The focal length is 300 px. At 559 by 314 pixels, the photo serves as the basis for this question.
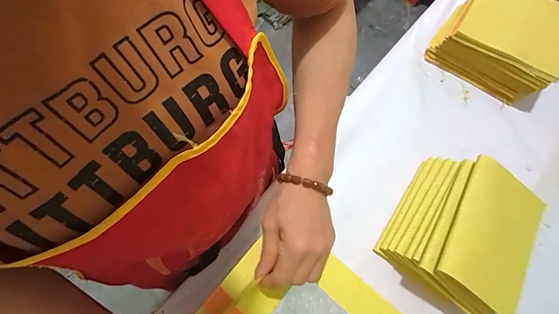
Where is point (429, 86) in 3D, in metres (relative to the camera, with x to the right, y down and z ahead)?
(0.254, -0.122, 0.532)

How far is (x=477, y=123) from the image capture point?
1.698 ft

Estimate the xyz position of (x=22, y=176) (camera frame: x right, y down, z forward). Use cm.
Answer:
(-11.8, 0.9, 13.1)

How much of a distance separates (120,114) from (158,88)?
0.079ft

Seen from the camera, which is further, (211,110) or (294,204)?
(294,204)

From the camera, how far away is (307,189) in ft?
0.983

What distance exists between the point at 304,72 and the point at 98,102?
0.721ft

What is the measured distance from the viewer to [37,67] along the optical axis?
0.388 ft

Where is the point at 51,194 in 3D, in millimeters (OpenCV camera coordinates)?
(-113, 18, 143)

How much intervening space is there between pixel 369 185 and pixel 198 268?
0.347 metres

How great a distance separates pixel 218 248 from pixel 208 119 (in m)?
0.232

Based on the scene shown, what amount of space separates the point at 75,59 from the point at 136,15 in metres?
0.035

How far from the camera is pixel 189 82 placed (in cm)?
17.3

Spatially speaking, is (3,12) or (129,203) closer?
(3,12)

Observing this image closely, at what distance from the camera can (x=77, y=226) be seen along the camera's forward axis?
160mm

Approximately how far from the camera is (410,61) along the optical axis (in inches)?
21.39

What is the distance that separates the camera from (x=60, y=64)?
0.408 feet

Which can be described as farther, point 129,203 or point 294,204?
point 294,204

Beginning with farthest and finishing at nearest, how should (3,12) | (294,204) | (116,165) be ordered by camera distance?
1. (294,204)
2. (116,165)
3. (3,12)

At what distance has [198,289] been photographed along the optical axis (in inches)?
16.18

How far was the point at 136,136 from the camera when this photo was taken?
0.165 m

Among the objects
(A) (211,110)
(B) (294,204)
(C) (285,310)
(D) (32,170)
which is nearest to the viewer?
(D) (32,170)

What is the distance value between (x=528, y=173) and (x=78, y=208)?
0.600 metres
